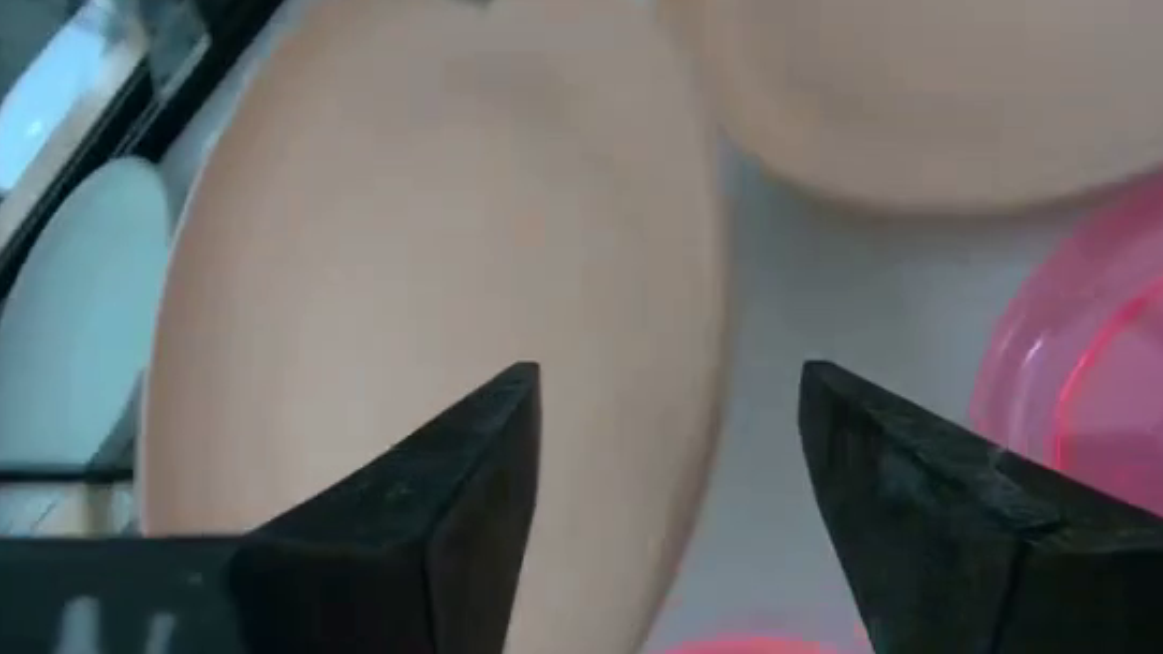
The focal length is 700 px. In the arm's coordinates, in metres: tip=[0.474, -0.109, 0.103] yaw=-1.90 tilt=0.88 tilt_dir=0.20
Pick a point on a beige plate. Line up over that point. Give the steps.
Beige plate: pixel (979, 46)
Going straight down, the gripper lands at: (844, 462)
Gap right in the picture ~ 0.053 m
Gap up in the picture ~ 0.109 m
Picture right, in the arm's axes = (cos(yaw), sin(yaw)) = (cos(-1.90), sin(-1.90)) = (-0.323, -0.946)
Picture up, in the arm's axes = (-sin(yaw), cos(yaw)) = (0.946, -0.323)
Move = gap right * picture right + gap up * picture up = 0.053 * (-0.323, -0.946) + 0.109 * (0.946, -0.323) = (0.086, -0.085) m
New position = tip + move = (0.474, -0.109) + (0.086, -0.085) = (0.560, -0.194) m
Length of the move = sqrt(0.086**2 + (-0.085)**2) = 0.121 m
Lined up before the move (within 0.02 m)? 0.121 >= 0.02, so no
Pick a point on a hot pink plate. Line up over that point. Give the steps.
Hot pink plate: pixel (1140, 369)
Going straight down, the gripper lands at: (844, 462)
Gap right in the picture ~ 0.069 m
Gap up in the picture ~ 0.015 m
Picture right, in the arm's axes = (cos(yaw), sin(yaw)) = (cos(-1.90), sin(-1.90)) = (-0.323, -0.946)
Picture up, in the arm's axes = (-sin(yaw), cos(yaw)) = (0.946, -0.323)
Move = gap right * picture right + gap up * picture up = 0.069 * (-0.323, -0.946) + 0.015 * (0.946, -0.323) = (-0.008, -0.070) m
New position = tip + move = (0.474, -0.109) + (-0.008, -0.070) = (0.466, -0.179) m
Length of the move = sqrt((-0.008)**2 + (-0.070)**2) = 0.070 m
Lined up before the move (within 0.02 m)? 0.070 >= 0.02, so no
